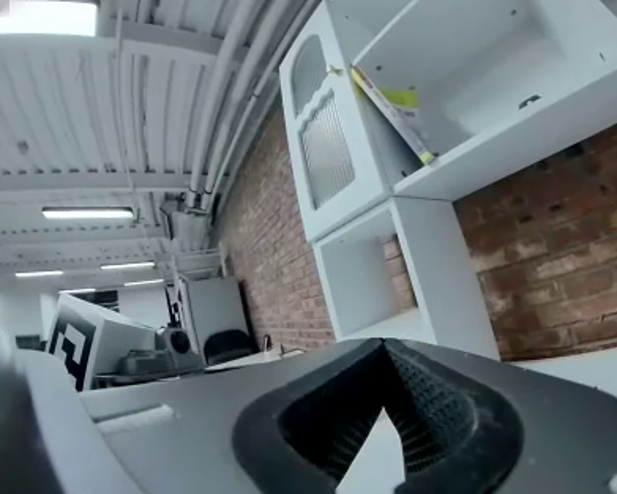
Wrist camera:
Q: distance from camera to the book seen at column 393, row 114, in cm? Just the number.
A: 34.1
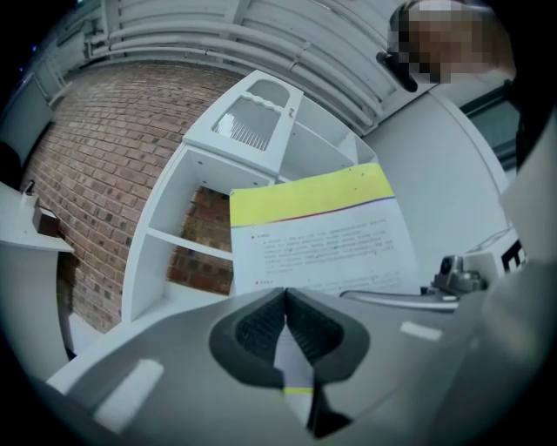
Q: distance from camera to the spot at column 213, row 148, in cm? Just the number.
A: 31.3
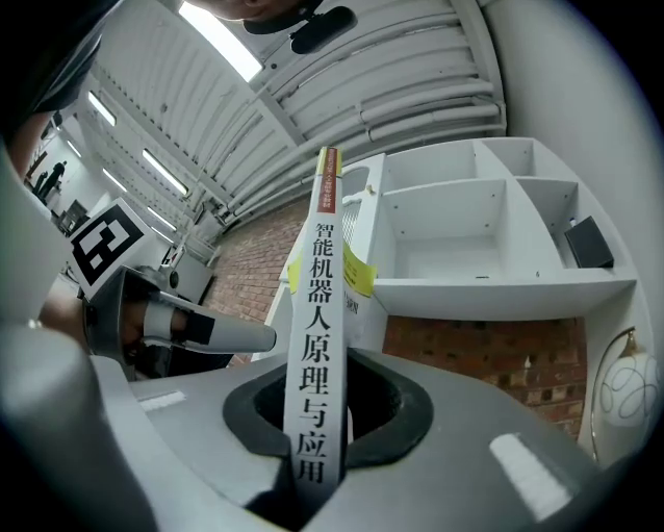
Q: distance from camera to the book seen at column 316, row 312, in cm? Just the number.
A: 7.5
